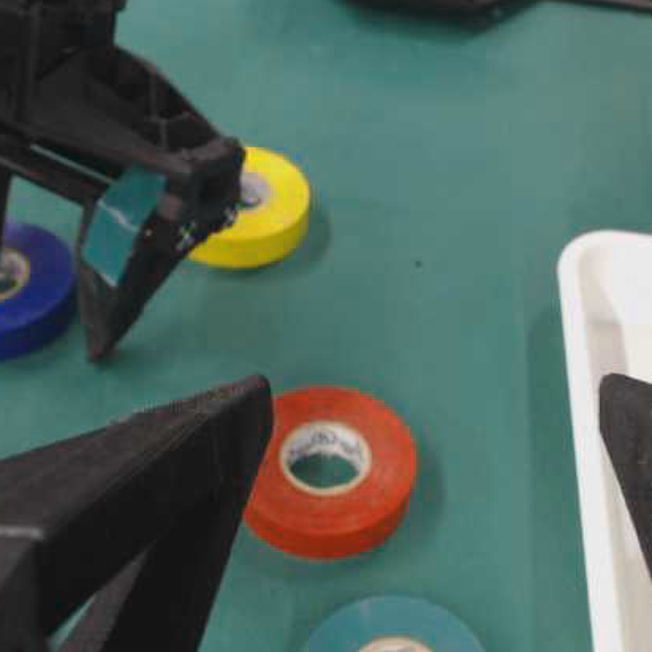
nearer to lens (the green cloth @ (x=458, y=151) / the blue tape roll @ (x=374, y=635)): The blue tape roll.
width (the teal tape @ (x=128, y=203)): 0.017 meters.
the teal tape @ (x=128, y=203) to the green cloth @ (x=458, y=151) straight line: 0.244 meters.
